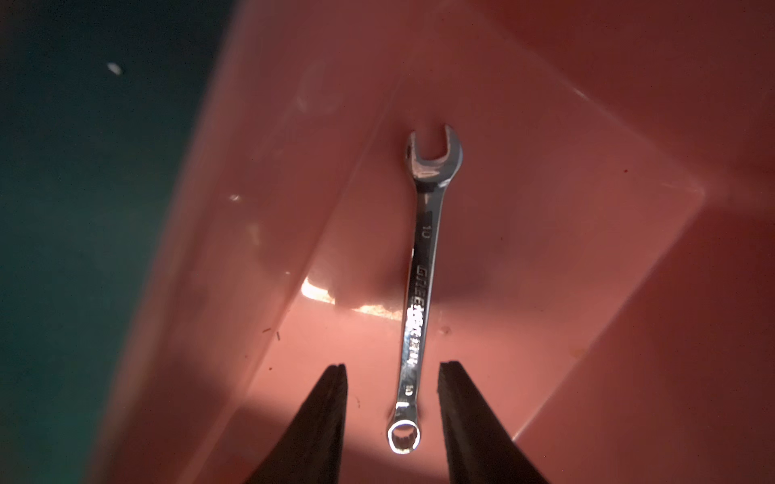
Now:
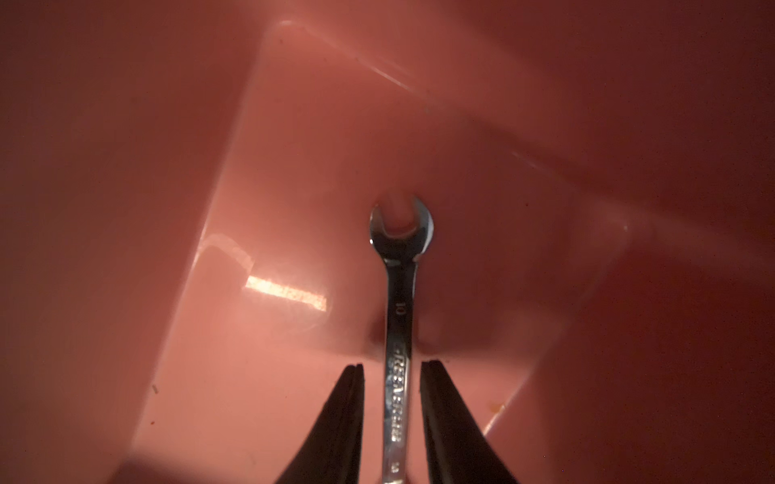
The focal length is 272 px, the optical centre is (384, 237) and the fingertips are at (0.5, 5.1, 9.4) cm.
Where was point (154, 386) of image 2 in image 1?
[277, 334]
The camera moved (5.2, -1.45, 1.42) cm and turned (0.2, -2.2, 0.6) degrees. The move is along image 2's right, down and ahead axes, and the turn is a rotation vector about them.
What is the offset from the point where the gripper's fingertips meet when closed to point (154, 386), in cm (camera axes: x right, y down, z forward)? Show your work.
In image 1: (277, 334)
Lens distortion: small
Corrected for the turn = (277, 334) rotated by (-0.2, 2.2, -0.6) degrees = (290, 335)
Parallax in x = 290 − 154 = 136 px
Pixels from centre = 290 − 384 = -94 px
Depth = (focal length × move right − pixels from centre × move ahead) / parallax = (272 × 5.2 − (-94) × 1.42) / 136 = (1414.4 − (-133.48)) / 136 = 1547.88 / 136 = 11.4 cm
Right of the camera ≈ -9.7 cm
Down from the camera ≈ 5.9 cm
From the fingertips = (right, down, depth) − fingertips = (-9.7, 5.9, 11.4) − (0.5, 5.1, 9.4) = (-10.2, 0.8, 2.0) cm
Would the fingertips close on that exact spot? no
